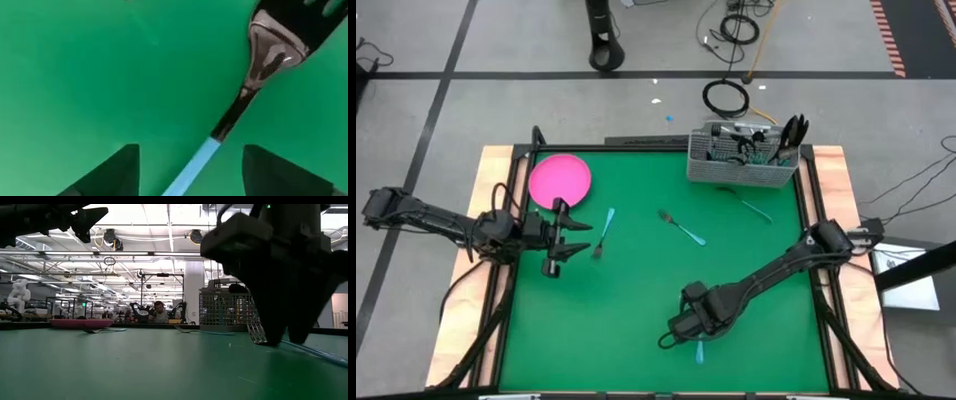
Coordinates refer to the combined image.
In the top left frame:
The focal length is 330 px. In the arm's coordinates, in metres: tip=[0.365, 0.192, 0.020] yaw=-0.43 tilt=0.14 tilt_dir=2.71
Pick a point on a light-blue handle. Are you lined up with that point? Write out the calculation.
Light-blue handle: pixel (174, 194)
Where the gripper would land: (195, 129)
Offset right in the picture ~ -0.007 m
Offset up in the picture ~ -0.028 m
Picture right, in the arm's axes = (cos(yaw), sin(yaw)) = (cos(-0.43), sin(-0.43)) = (0.909, -0.417)
Picture up, in the arm's axes = (-sin(yaw), cos(yaw)) = (0.417, 0.909)
Move = offset right * picture right + offset up * picture up = -0.007 * (0.909, -0.417) + (-0.028) * (0.417, 0.909) = (-0.018, -0.023) m
New position = tip + move = (0.365, 0.192) + (-0.018, -0.023) = (0.347, 0.169) m
Length of the move = sqrt((-0.018)**2 + (-0.023)**2) = 0.029 m
Lined up (within 0.02 m)? 0.029 >= 0.02, so no
